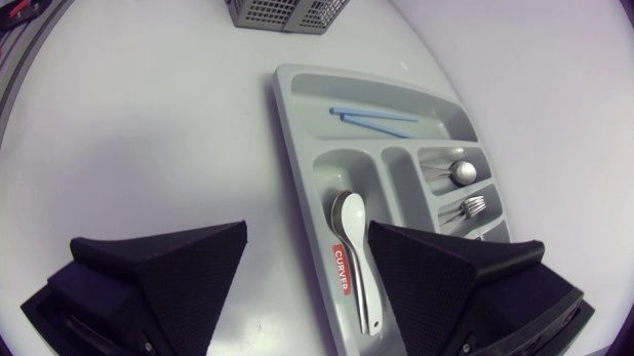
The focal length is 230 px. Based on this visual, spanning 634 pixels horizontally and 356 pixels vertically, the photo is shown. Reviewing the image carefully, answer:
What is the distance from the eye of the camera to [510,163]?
0.459 m

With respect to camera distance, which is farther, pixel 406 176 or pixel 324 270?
pixel 406 176

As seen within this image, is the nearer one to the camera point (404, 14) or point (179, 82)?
point (179, 82)

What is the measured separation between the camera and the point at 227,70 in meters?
0.200

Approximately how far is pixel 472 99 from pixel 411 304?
67.3 centimetres

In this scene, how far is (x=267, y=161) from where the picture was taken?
0.617 feet

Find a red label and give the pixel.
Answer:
[343,271]

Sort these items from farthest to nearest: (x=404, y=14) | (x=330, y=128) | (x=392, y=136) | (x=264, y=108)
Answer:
(x=404, y=14)
(x=392, y=136)
(x=330, y=128)
(x=264, y=108)

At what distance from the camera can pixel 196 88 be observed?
0.579ft

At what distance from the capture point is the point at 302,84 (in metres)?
0.212

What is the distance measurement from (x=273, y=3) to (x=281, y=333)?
325mm

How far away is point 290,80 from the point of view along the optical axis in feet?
0.628

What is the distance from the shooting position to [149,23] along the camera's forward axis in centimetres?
16.8

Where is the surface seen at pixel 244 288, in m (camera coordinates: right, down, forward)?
(-0.049, 0.077, 0.144)

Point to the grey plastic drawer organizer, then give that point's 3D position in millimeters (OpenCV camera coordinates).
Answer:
(298,148), at (-14, -21, 167)

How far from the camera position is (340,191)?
0.209 metres

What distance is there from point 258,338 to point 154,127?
17.5 centimetres

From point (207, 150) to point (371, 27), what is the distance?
45.7 cm

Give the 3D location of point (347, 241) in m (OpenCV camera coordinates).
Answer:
(0.025, 0.053, 0.189)
